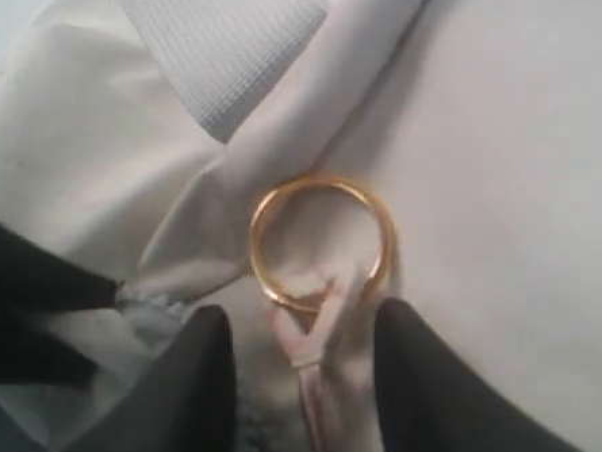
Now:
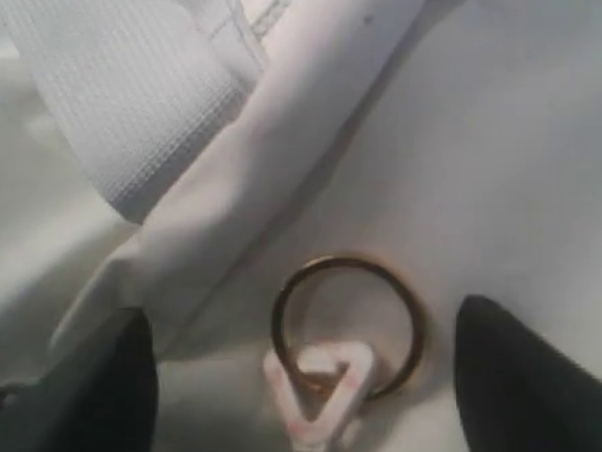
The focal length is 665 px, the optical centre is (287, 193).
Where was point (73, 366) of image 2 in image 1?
on the gripper
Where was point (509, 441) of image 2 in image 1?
on the gripper
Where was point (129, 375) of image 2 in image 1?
on the gripper
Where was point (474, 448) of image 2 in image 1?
on the gripper
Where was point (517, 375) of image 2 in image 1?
on the gripper
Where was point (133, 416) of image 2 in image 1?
on the gripper
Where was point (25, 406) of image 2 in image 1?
on the gripper
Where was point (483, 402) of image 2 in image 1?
on the gripper
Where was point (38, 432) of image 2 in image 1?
on the gripper
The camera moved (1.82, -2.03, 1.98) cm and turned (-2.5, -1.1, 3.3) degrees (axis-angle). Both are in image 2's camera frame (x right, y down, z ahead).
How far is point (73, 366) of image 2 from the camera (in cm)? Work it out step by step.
Match in image 1: it moves with the camera, so can't triangulate
Estimated depth ≈ 9.7 cm
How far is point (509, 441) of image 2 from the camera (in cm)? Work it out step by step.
Match in image 1: it moves with the camera, so can't triangulate
Estimated depth ≈ 9.6 cm
